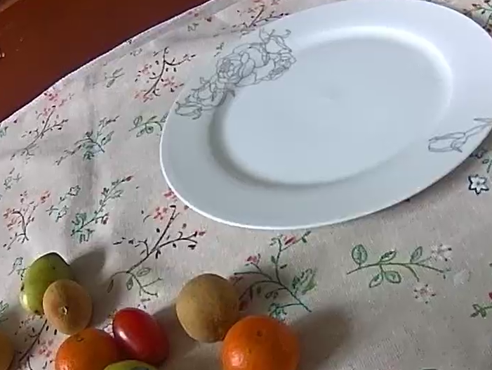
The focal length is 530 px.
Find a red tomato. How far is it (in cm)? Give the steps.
Location: (140, 335)
Edge pixels: (119, 309), (162, 363)
Span in pixels = √((162 - 119)² + (363 - 309)²) = 69 px
Real span ≈ 3.2 cm
Distance from the camera = focal length · real span / span in pixels = 530 · 3.2 / 69 = 24.6 cm
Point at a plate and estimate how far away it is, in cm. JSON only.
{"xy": [221, 176], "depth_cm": 28.3}
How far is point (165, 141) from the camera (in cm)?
31.1
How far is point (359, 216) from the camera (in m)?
0.227
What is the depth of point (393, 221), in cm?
23.6
